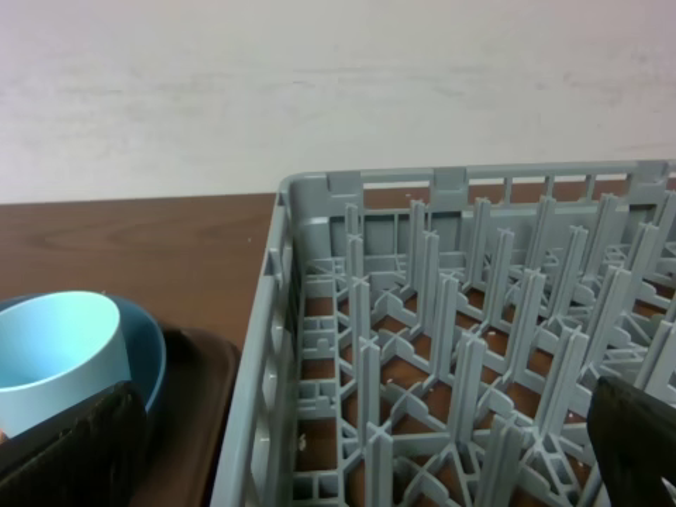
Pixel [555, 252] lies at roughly 43.0 cm from the camera.
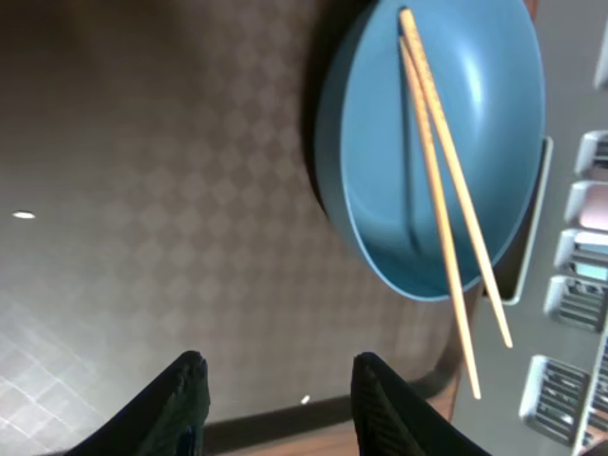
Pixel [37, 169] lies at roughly 16.1 cm from the camera.
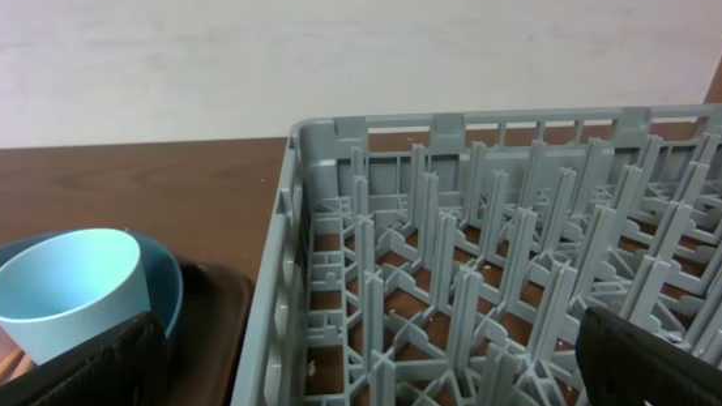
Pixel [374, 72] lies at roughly 57.5 cm from the camera.
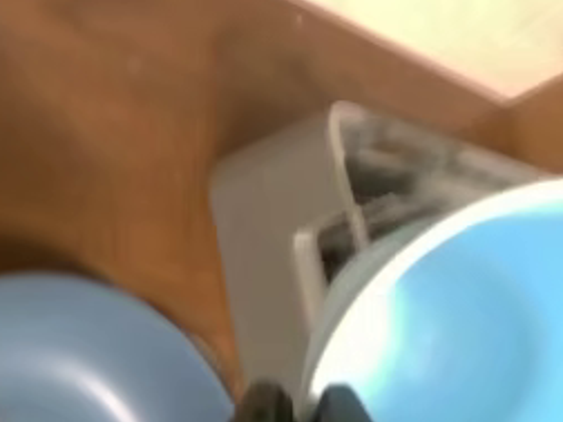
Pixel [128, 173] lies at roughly 42.6 cm from the camera.
